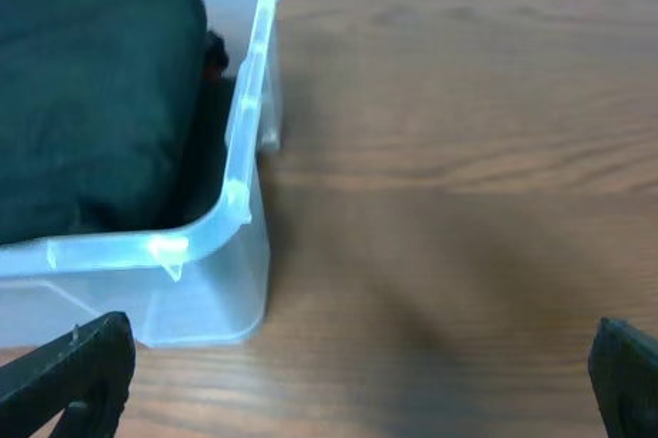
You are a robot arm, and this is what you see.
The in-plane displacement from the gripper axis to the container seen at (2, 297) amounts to 18 centimetres to the left and 7 centimetres down.
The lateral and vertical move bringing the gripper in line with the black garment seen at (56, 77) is 16 centimetres to the left and 2 centimetres up.
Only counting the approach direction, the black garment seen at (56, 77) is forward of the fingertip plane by 17 centimetres.
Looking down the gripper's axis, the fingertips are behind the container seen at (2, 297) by 11 centimetres.
